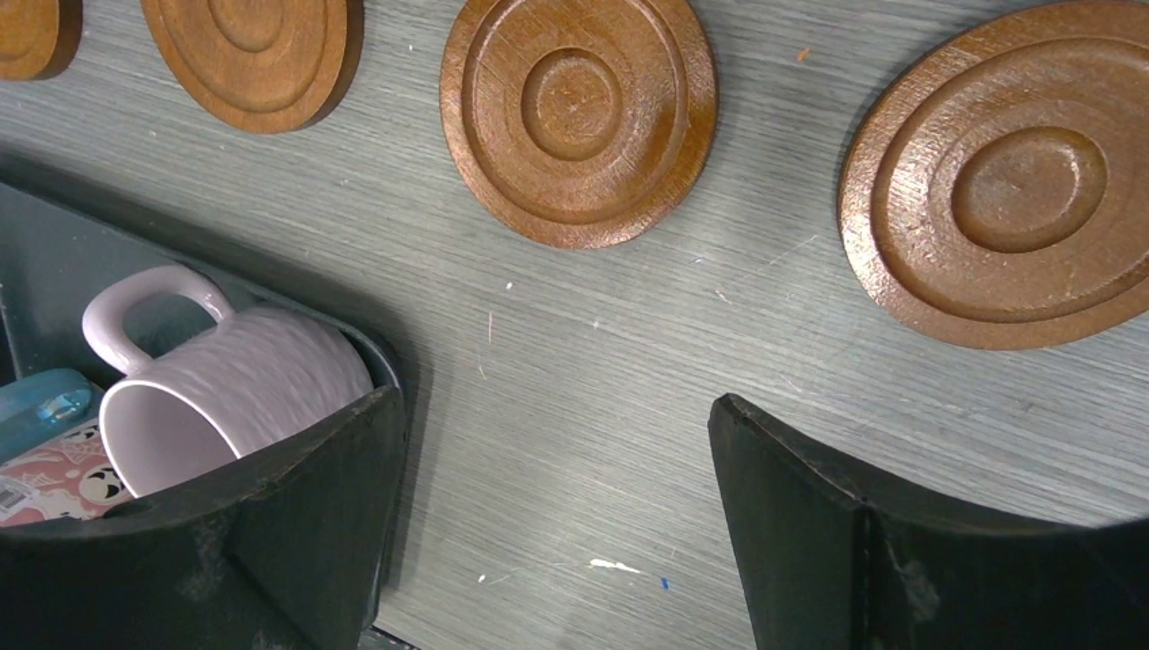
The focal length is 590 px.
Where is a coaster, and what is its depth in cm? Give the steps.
Position in the image: (580, 94)
Edge pixels: (443, 124), (714, 124)
Size in the image = 714 - 443 = 271 px
Real size ≈ 10.7 cm
Depth = focal length × real size / size in the image = 590 × 10.7 / 271 = 23.3 cm
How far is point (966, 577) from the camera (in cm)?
5.5
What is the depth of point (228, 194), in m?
0.302
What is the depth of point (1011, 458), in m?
0.230
